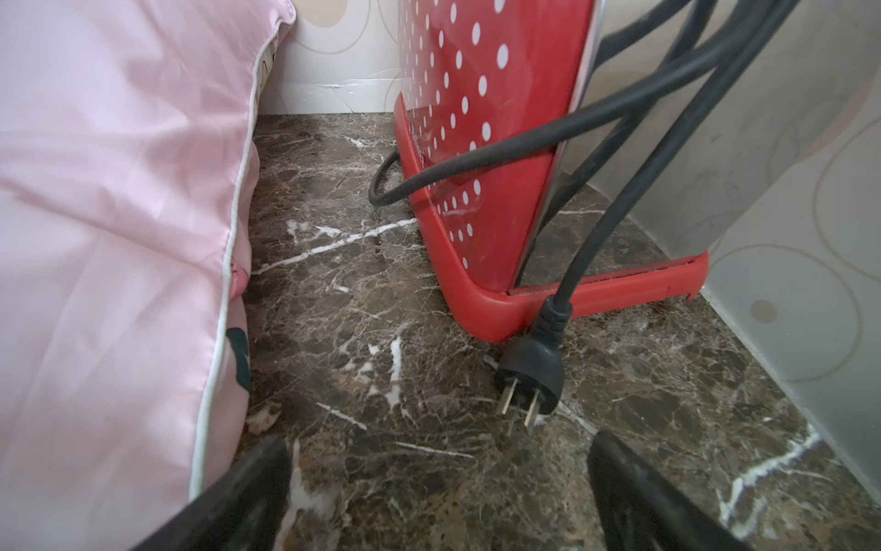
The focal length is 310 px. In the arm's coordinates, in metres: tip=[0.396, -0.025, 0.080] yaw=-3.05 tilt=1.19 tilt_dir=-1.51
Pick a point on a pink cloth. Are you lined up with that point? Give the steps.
Pink cloth: pixel (130, 163)
Where the gripper would land if it went straight down: (430, 490)
Error right in the image: about -0.136 m
Error up in the image: about 0.095 m
Image right, in the arm's axes = (cos(yaw), sin(yaw)) = (cos(-3.05), sin(-3.05)) = (-0.996, -0.091)
Image up, in the arm's axes = (-sin(yaw), cos(yaw)) = (0.091, -0.996)
Move = error right * image right + error up * image up = -0.136 * (-0.996, -0.091) + 0.095 * (0.091, -0.996) = (0.144, -0.082) m
Target = tip + move = (0.396, -0.025) + (0.144, -0.082) = (0.540, -0.107) m
Distance to move = sqrt(0.144^2 + (-0.082)^2) = 0.166 m
Lined up (within 0.02 m)? 0.166 >= 0.02, so no
